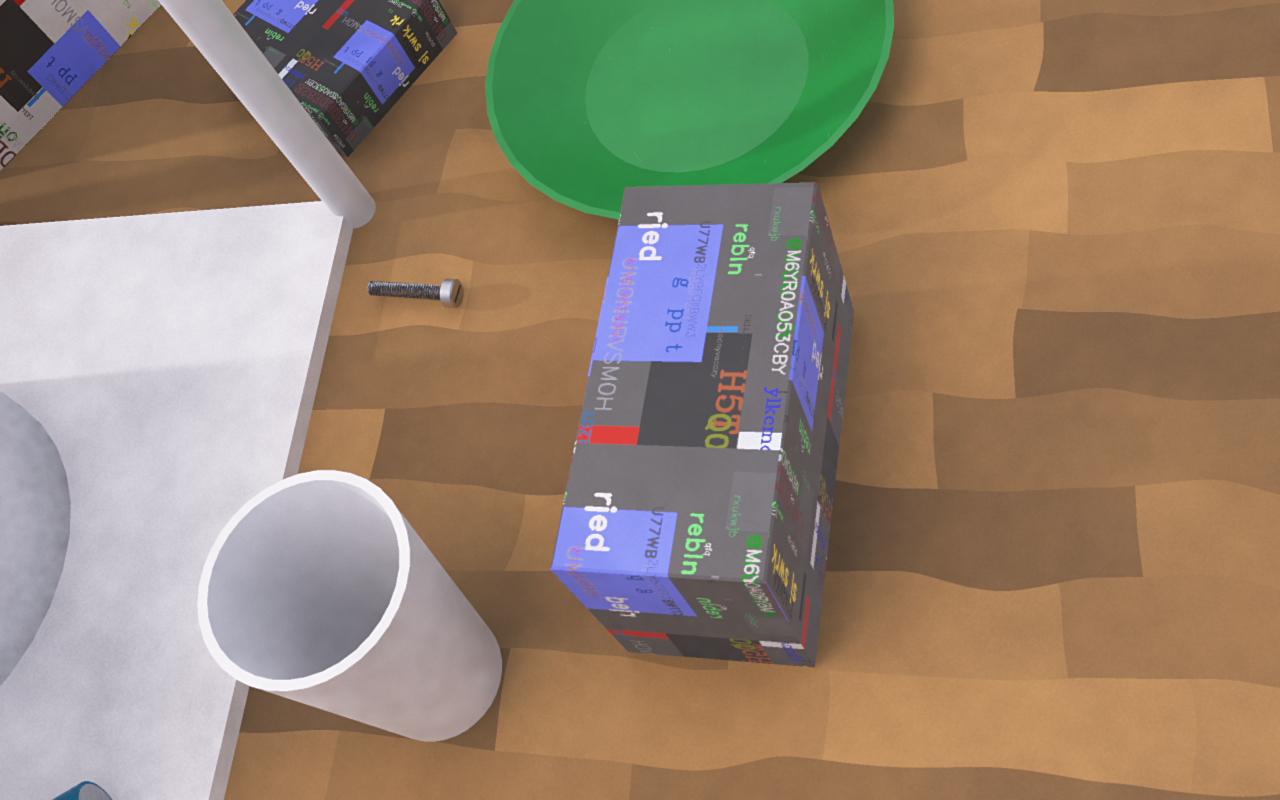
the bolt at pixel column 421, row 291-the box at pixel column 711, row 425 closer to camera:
The box
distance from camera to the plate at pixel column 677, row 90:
57.0 cm
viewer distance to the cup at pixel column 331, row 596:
46.0 cm
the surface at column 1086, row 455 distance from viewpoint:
45.9 cm
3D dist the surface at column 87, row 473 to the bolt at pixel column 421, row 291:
15.0 cm
